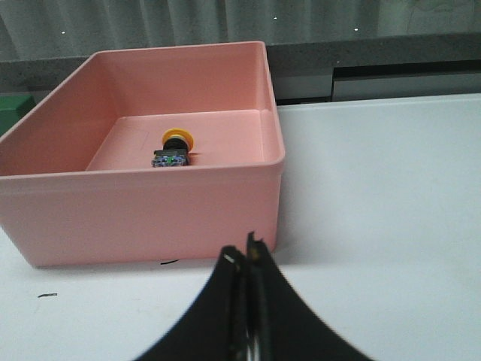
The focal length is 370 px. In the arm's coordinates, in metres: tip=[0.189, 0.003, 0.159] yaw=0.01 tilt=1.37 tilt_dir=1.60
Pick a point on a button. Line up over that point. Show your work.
Button: pixel (173, 147)
Where the gripper would land: below the picture
Gap right in the picture ≈ -0.091 m
Gap up in the picture ≈ 0.300 m
Picture right, in the arm's axes = (cos(yaw), sin(yaw)) = (cos(0.01), sin(0.01)) = (1.000, 0.010)
Picture up, in the arm's axes = (-sin(yaw), cos(yaw)) = (-0.010, 1.000)
Move = gap right × picture right + gap up × picture up = -0.091 × (1.000, 0.010) + 0.300 × (-0.010, 1.000) = (-0.094, 0.299) m
Goal = tip + move = (0.189, 0.003) + (-0.094, 0.299) = (0.095, 0.302) m
Length of the move = √((-0.094)² + 0.299²) = 0.313 m
Already lined up (within 0.02 m)? 0.313 ≥ 0.02, so no
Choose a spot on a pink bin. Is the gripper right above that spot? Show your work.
Pink bin: pixel (151, 207)
Where the gripper would land: below the picture
Gap right in the picture ≈ -0.079 m
Gap up in the picture ≈ 0.145 m
Picture right, in the arm's axes = (cos(yaw), sin(yaw)) = (cos(0.01), sin(0.01)) = (1.000, 0.010)
Picture up, in the arm's axes = (-sin(yaw), cos(yaw)) = (-0.010, 1.000)
Move = gap right × picture right + gap up × picture up = -0.079 × (1.000, 0.010) + 0.145 × (-0.010, 1.000) = (-0.080, 0.144) m
Goal = tip + move = (0.189, 0.003) + (-0.080, 0.144) = (0.109, 0.147) m
Length of the move = √((-0.080)² + 0.144²) = 0.165 m
Lined up (within 0.02 m)? 0.165 ≥ 0.02, so no
